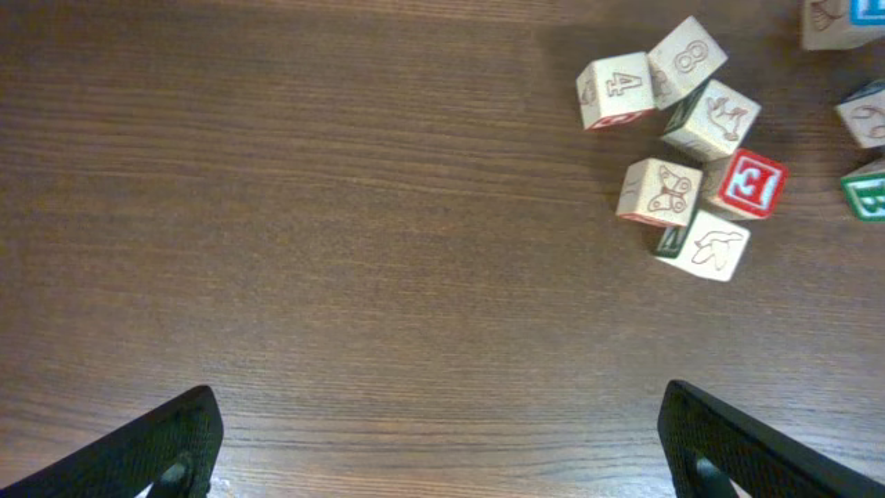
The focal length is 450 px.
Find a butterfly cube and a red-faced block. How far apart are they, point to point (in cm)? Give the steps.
Butterfly cube: at (661, 184), depth ≈ 23.7 cm
Red-faced block: at (744, 179), depth ≈ 23.6 cm
Gap across the image ≈ 4.4 cm
Depth gap = 23.7 - 23.6 = 0.1 cm
Distance = sqrt(gap across the image^2 + depth gap^2) = sqrt(4.4^2 + 0.1^2) = 4.4 cm
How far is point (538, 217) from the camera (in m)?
0.269
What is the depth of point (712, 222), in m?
0.238
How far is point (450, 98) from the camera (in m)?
0.268
